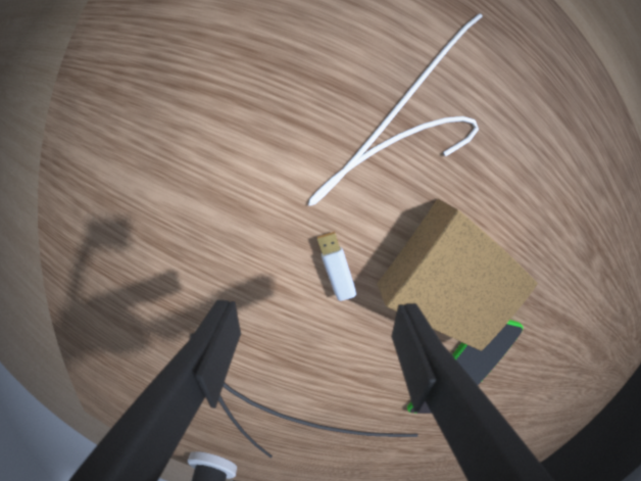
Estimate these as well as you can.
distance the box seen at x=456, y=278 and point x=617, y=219 0.28 metres
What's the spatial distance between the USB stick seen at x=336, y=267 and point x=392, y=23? 0.17 metres
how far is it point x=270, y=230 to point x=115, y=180 0.13 metres
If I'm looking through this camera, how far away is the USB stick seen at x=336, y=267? 0.17 metres
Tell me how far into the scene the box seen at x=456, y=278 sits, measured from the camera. 0.15 metres
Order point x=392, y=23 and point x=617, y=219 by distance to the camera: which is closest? Point x=392, y=23
